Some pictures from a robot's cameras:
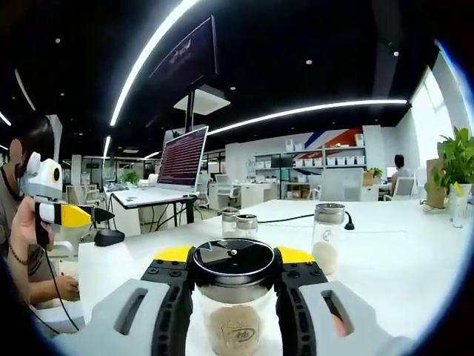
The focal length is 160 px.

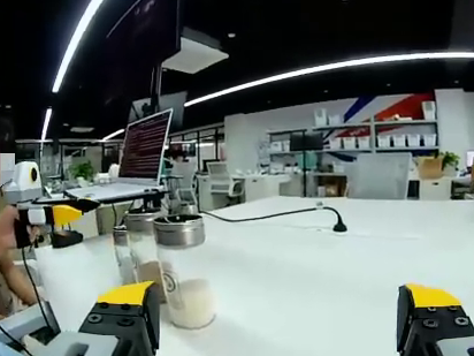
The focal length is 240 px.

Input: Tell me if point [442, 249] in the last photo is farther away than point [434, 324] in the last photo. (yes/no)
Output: Yes
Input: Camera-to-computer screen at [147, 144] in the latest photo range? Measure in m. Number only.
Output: 0.790
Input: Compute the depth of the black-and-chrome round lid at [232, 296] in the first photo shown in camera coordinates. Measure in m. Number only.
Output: 0.072
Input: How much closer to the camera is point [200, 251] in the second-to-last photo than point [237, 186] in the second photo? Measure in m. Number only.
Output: 3.949
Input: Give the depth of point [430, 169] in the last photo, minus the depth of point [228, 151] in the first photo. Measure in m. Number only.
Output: -3.655
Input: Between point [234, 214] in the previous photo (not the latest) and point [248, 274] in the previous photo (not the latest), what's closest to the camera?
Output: point [248, 274] in the previous photo (not the latest)
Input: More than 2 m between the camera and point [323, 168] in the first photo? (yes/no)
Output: Yes
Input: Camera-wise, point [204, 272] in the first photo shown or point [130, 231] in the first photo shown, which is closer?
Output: point [204, 272] in the first photo shown
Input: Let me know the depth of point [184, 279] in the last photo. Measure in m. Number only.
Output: 0.228
